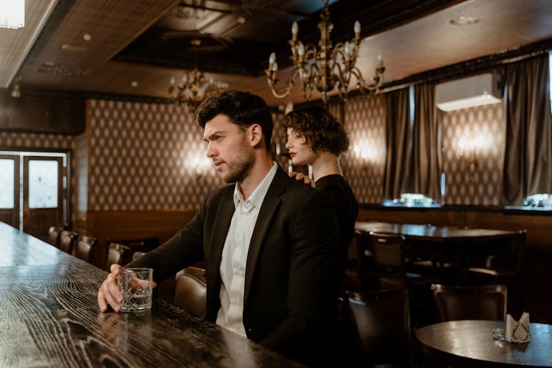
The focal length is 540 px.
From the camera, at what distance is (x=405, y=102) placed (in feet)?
28.9

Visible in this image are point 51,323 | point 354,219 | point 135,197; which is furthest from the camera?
point 135,197

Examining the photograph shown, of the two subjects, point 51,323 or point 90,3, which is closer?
point 51,323

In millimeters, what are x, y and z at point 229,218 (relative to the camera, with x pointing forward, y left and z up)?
(1951, 167, -125)

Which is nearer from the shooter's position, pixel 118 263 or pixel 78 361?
pixel 78 361

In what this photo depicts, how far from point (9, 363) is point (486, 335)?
2.07m

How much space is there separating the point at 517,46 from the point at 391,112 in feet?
8.18

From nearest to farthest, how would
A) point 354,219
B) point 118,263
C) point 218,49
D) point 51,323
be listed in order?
point 51,323 → point 354,219 → point 118,263 → point 218,49

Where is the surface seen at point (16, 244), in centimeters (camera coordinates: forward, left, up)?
(380, 181, -42)

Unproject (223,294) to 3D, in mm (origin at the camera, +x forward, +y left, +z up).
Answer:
(1910, 185, -386)

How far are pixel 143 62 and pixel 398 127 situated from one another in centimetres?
418

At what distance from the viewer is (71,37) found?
648cm

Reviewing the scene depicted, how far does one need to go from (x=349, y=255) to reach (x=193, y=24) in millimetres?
4089

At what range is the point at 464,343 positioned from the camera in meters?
2.36

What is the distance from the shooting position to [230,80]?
30.5ft

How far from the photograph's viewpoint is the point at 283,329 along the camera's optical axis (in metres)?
1.54

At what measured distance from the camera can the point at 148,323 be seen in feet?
4.48

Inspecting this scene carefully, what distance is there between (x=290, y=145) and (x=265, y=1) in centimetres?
422

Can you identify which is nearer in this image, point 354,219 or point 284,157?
point 354,219

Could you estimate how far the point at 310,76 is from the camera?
205 inches

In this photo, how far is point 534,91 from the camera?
6.96 meters

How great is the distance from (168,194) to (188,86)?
3.87m

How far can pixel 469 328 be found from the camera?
2582mm
